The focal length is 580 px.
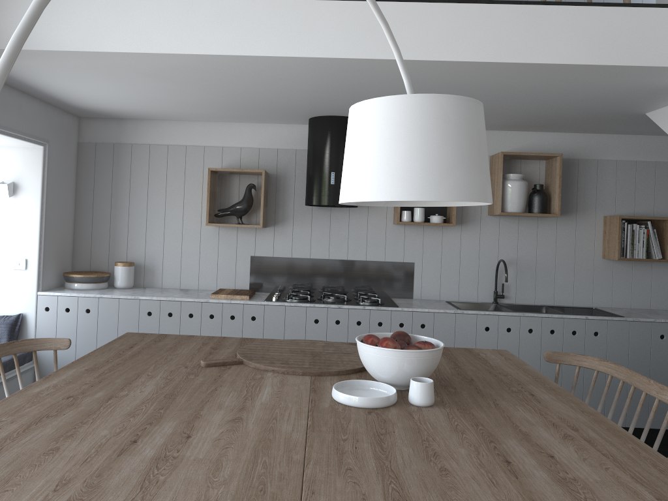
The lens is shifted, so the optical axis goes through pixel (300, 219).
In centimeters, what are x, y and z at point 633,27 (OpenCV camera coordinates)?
(161, -93, 280)

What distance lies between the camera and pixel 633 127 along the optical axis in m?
4.36

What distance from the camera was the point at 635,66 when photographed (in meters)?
2.81

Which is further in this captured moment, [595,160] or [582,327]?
[595,160]

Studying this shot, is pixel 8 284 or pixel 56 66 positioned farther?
pixel 8 284

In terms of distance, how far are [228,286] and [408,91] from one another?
333 cm

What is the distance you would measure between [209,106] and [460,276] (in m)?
2.41

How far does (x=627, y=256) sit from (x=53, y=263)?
4.43m

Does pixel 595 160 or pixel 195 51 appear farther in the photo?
pixel 595 160

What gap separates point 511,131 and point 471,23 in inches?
82.0

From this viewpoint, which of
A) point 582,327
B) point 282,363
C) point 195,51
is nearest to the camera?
point 282,363

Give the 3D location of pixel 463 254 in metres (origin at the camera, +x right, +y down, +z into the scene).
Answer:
(1.33, 0.29, 4.69)

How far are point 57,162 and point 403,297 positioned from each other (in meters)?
2.95

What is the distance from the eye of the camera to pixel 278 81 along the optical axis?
3.38 meters

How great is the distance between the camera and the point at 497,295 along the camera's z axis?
461 cm

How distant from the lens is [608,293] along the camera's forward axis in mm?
4647

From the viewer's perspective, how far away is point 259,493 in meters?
1.21

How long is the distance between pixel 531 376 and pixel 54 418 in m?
1.75

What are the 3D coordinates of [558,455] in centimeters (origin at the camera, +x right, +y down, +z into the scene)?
(66, 61, 148)

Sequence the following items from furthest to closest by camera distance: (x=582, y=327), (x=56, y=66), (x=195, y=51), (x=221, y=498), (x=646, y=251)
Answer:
(x=646, y=251) → (x=582, y=327) → (x=56, y=66) → (x=195, y=51) → (x=221, y=498)

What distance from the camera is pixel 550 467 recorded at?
4.60ft

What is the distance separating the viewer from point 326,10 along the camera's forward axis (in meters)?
2.86

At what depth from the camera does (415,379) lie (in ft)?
6.25
